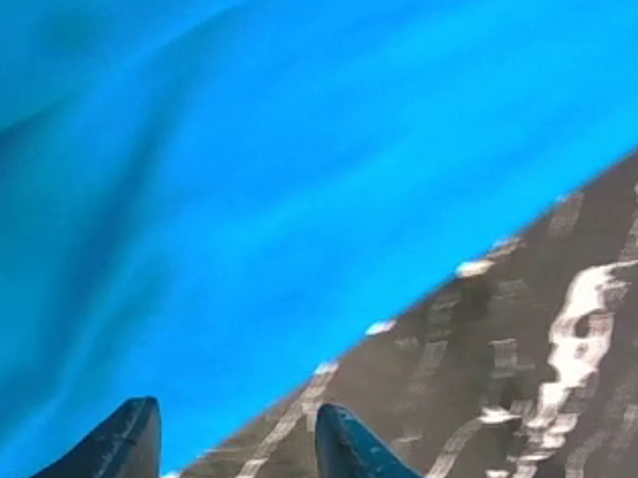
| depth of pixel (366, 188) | 20.0 cm |
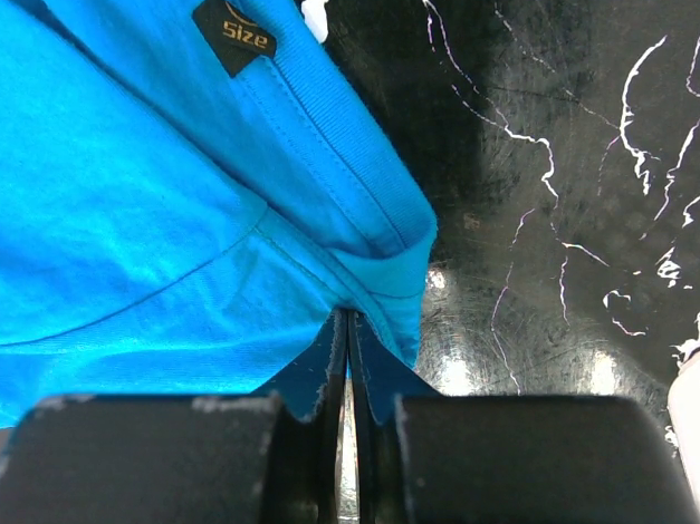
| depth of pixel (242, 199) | 12.6 cm |
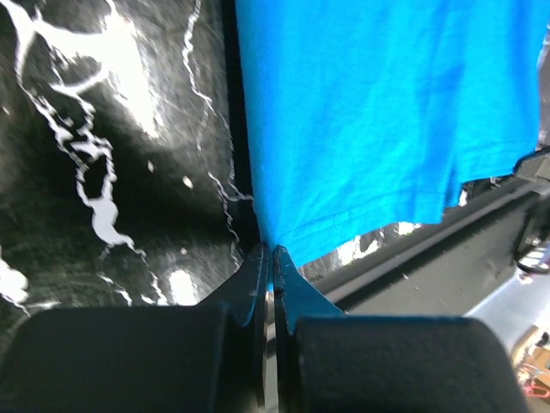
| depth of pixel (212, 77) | 11.4 cm |
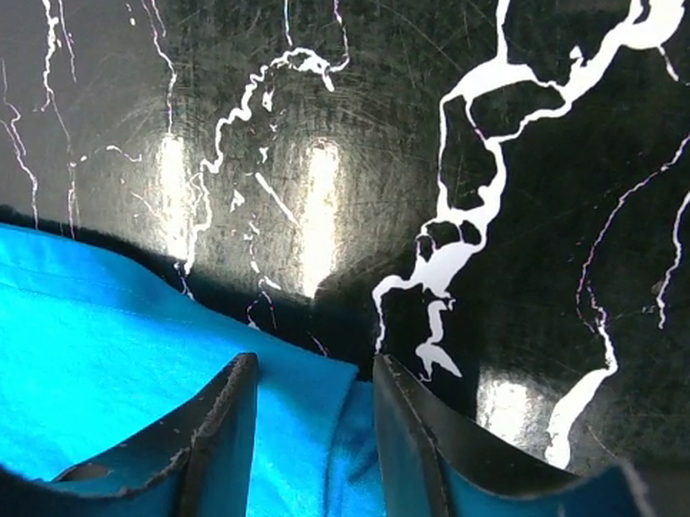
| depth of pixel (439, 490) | 7.1 cm |
